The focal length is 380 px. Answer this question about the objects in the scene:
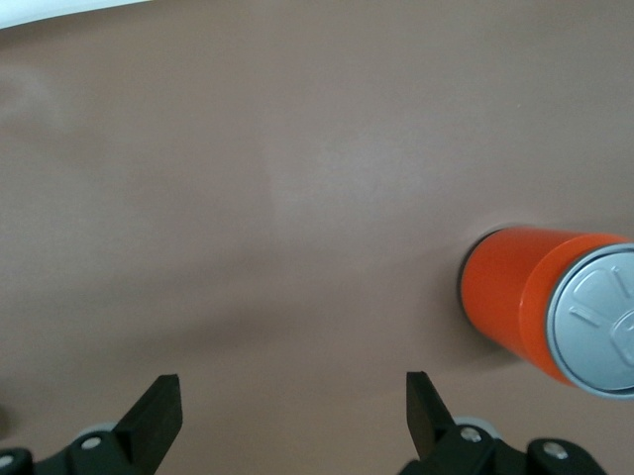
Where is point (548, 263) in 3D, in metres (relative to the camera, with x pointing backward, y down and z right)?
(-0.413, 0.027, 0.249)

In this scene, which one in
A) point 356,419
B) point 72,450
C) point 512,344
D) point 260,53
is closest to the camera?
point 72,450

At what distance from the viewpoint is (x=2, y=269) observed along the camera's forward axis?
0.555m

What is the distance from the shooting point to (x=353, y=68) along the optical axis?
1.802ft

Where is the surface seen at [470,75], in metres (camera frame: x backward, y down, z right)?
(-0.557, -0.239, 0.220)

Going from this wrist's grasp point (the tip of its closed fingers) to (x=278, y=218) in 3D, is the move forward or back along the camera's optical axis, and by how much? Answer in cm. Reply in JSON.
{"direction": "forward", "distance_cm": 40.2}

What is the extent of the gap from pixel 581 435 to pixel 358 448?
36.8cm

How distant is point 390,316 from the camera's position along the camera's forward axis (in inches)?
23.16

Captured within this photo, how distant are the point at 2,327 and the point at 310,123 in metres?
0.546

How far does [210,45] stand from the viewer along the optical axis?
21.17 inches

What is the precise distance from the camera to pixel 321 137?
21.92 inches

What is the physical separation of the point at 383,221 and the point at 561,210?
0.275 meters

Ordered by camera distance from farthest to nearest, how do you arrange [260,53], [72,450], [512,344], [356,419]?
[356,419]
[260,53]
[512,344]
[72,450]

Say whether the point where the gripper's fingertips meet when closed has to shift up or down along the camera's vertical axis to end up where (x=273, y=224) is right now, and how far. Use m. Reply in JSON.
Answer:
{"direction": "up", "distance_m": 0.082}

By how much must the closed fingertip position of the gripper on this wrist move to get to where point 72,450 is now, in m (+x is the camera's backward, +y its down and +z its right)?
(0.059, -0.001, -0.057)

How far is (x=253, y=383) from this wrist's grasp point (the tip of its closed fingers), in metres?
0.465

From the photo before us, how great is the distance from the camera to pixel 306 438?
0.602 metres

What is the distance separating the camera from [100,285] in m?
0.564

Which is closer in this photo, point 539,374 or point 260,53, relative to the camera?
point 260,53

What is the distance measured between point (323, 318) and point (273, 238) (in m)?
0.142

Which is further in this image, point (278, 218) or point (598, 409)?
point (598, 409)

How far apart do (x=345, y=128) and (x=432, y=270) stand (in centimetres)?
25.1

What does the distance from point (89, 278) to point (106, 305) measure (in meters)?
0.046

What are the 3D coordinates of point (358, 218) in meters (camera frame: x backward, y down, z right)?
(-0.571, -0.031, 0.057)

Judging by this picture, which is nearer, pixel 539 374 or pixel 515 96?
pixel 515 96

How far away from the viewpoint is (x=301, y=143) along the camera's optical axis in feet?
1.826

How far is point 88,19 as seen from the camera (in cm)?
52.8
